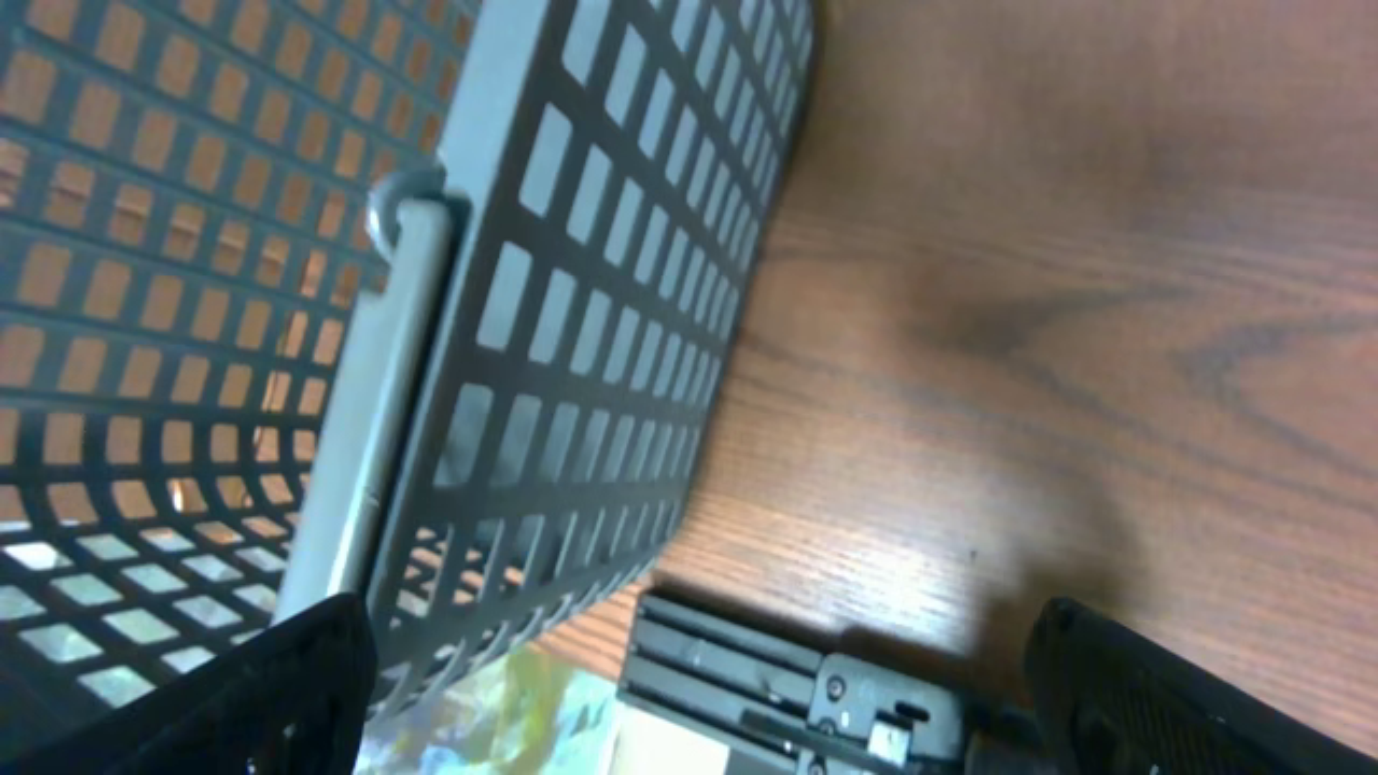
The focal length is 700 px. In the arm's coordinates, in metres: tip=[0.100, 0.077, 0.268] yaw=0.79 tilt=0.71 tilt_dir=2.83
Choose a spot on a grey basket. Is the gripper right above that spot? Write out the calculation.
Grey basket: pixel (188, 401)
Spot straight below the gripper: (891, 545)
Offset right in the image: about -0.283 m
Offset up in the image: about 0.060 m
Image right, in the arm's axes = (cos(yaw), sin(yaw)) = (cos(0.79), sin(0.79)) = (0.704, 0.710)
Image up, in the arm's axes = (-sin(yaw), cos(yaw)) = (-0.710, 0.704)
Move = offset right * image right + offset up * image up = -0.283 * (0.704, 0.710) + 0.060 * (-0.710, 0.704) = (-0.242, -0.159) m
Goal = tip + move = (0.100, 0.077) + (-0.242, -0.159) = (-0.142, -0.082) m
Length of the move = sqrt((-0.242)^2 + (-0.159)^2) = 0.290 m
Lined up (within 0.02 m)? 0.290 >= 0.02, so no
